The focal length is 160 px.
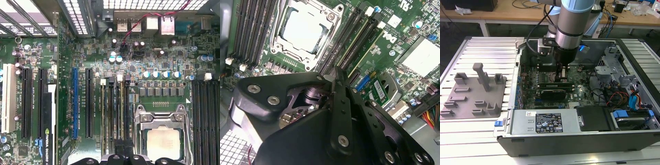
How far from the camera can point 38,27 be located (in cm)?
18.7

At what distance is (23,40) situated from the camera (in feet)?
0.710

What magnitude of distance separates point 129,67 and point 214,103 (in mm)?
126

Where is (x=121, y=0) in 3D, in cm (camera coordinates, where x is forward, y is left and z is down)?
(16.6, -1.2, -8.5)

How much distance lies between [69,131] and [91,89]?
0.061 metres

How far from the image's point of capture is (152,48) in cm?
21.8

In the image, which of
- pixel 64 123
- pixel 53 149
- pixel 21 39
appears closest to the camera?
pixel 53 149

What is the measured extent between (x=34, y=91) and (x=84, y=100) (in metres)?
0.066

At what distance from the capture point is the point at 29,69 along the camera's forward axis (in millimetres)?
206

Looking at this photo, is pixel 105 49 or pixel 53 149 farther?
pixel 105 49

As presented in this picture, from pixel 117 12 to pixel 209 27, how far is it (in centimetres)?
11.8

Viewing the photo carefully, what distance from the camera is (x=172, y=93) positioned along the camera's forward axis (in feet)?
0.679

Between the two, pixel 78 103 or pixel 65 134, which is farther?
pixel 78 103

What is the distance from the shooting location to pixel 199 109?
0.695 ft

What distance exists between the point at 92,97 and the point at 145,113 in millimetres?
73

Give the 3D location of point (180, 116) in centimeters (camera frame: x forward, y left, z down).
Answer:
(20.4, -9.3, 4.5)

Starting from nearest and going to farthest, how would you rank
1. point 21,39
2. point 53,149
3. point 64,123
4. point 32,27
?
point 53,149, point 64,123, point 32,27, point 21,39

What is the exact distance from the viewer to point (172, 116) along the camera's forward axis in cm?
20.9

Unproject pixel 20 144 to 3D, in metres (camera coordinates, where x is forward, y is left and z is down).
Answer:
(0.206, 0.117, 0.082)

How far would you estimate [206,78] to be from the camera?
0.198 meters

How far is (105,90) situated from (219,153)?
176mm

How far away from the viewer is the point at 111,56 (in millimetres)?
207

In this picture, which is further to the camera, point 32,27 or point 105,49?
point 105,49
